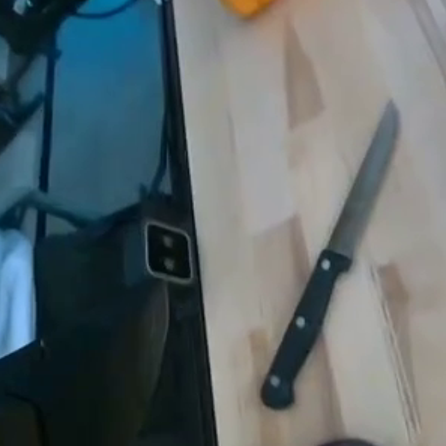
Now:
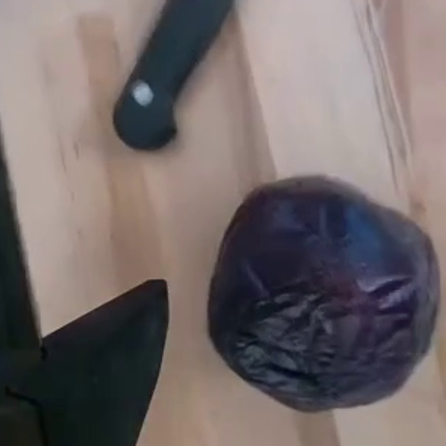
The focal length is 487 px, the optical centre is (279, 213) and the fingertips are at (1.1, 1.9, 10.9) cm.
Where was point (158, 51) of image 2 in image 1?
[281, 359]
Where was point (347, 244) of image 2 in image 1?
out of view
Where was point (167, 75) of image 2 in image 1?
[287, 371]
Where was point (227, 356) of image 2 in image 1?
out of view
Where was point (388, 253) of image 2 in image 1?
out of view
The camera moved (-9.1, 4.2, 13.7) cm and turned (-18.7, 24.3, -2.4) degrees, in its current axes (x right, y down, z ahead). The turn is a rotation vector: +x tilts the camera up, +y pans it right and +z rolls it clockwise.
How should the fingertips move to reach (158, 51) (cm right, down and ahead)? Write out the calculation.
Same point in image 1: (281, 359)
Lens distortion: small
With the camera's turn undone = (281, 359) rotated by (18.7, -24.3, 2.4) degrees = (61, 195)
Parallax in y = 195 - 51 = 144 px
Pixels from centre = 195 - 213 = -18 px
Depth = (focal length · move down - pixels from centre · move ahead) / parallax = (487 · 4.2 - (-18) · 13.7) / 144 = (2045.4 - (-246.6)) / 144 = 2292 / 144 = 15.9 cm
Right of the camera = (x - centre x) · depth / focal length = (158 - 279) · 15.9 / 487 = -4.0 cm
Down from the camera = (y - centre y) · depth / focal length = (51 - 213) · 15.9 / 487 = -5.3 cm
Offset = (right, down, depth) - fingertips = (-4.0, -5.3, 15.9) - (1.1, 1.9, 10.9) = (-5.1, -7.2, 5.0) cm
Would the fingertips close on that exact spot? no
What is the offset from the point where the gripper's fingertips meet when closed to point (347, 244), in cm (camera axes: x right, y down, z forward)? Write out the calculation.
Same point in image 1: out of view, so can't triangulate
Depth by eye ≈ 11.7 cm
Right of the camera = (x - centre x) · depth / focal length = (347 - 279) · 11.7 / 487 = 1.6 cm
Down from the camera = (y - centre y) · depth / focal length = (244 - 213) · 11.7 / 487 = 0.7 cm
Offset = (right, down, depth) - fingertips = (1.6, 0.7, 11.7) - (1.1, 1.9, 10.9) = (0.5, -1.2, 0.8) cm
Would the fingertips close on that exact spot? maybe
